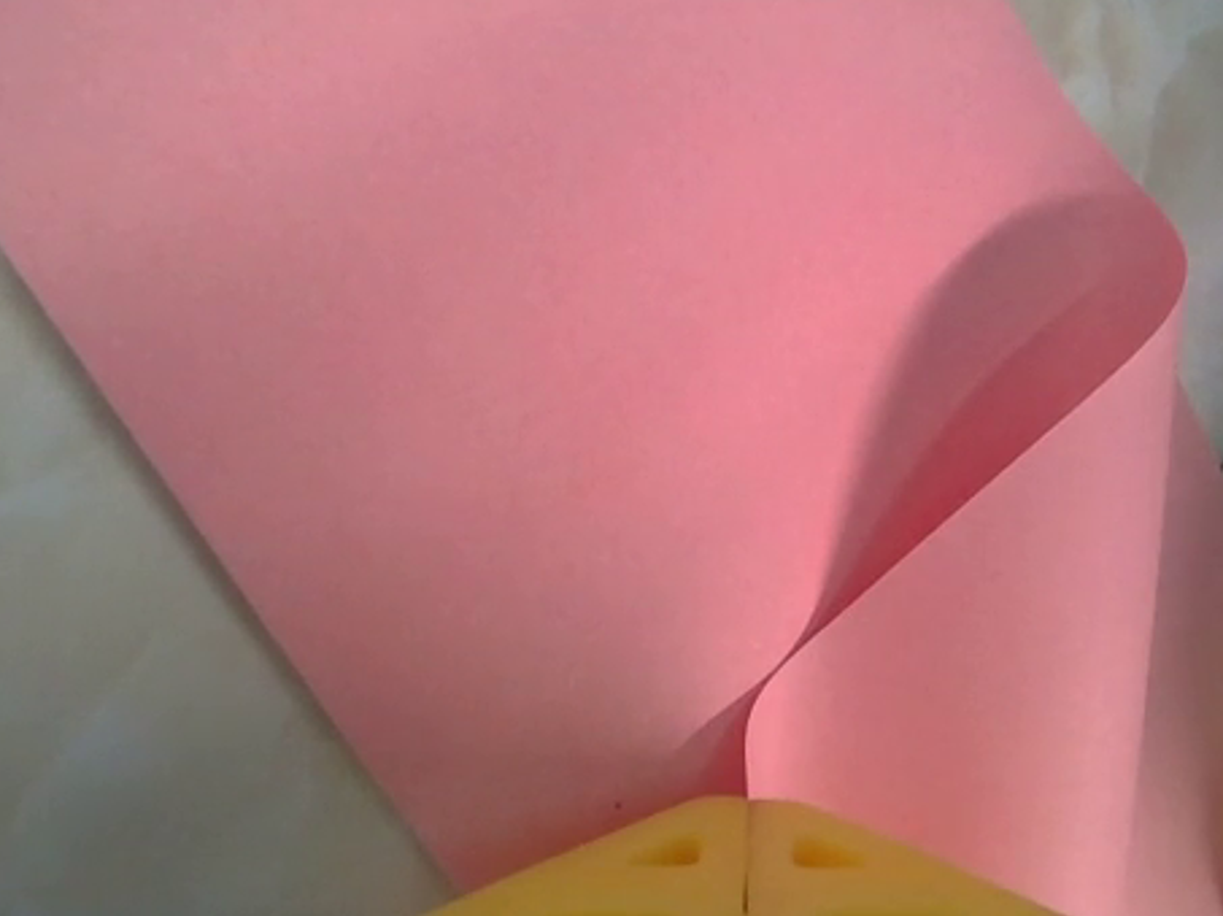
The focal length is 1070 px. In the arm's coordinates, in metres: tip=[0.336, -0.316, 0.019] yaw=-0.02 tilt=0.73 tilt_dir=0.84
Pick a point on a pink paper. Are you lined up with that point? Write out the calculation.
Pink paper: at (579, 228)
Where the gripper would land if it went straight down: (733, 846)
Error right in the image ≈ -0.016 m
Error up in the image ≈ 0.054 m
Image right, in the arm's axes = (cos(yaw), sin(yaw)) = (cos(-0.02), sin(-0.02)) = (1.000, -0.020)
Image up, in the arm's axes = (-sin(yaw), cos(yaw)) = (0.020, 1.000)
Move = error right · image right + error up · image up = -0.016 · (1.000, -0.020) + 0.054 · (0.020, 1.000) = (-0.015, 0.054) m
Goal = tip + move = (0.336, -0.316) + (-0.015, 0.054) = (0.321, -0.262) m
Length of the move = √((-0.015)² + 0.054²) = 0.056 m
Lined up (within 0.02 m)? 0.056 ≥ 0.02, so no
